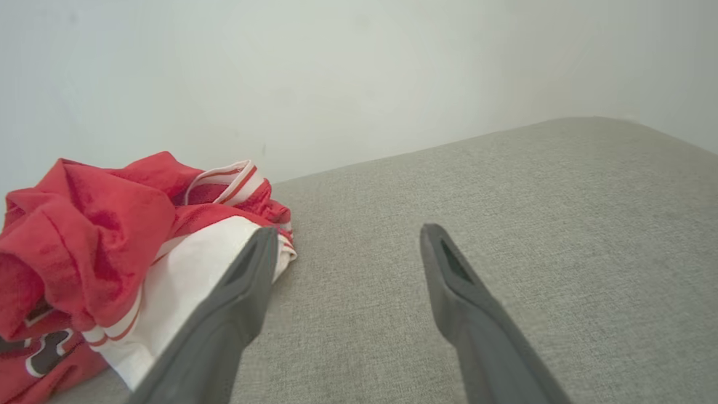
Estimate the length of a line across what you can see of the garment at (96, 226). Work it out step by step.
True size ≈ 11.6 cm
Edges: (59, 160), (150, 323)
Size in the image = sqrt((150 - 59)^2 + (323 - 160)^2) = 187 px
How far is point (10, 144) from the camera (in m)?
0.55
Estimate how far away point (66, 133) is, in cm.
54.5
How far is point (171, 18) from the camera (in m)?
0.48
